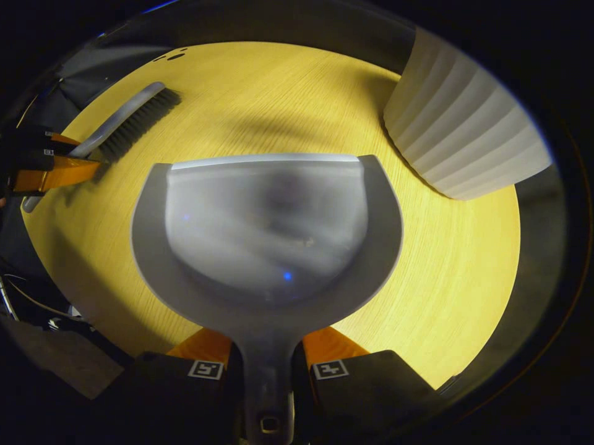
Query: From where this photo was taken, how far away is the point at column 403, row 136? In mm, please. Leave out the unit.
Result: 172
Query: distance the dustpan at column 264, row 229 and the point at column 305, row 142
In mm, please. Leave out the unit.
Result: 106
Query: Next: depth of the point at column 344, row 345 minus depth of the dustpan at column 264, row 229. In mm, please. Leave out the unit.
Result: -67
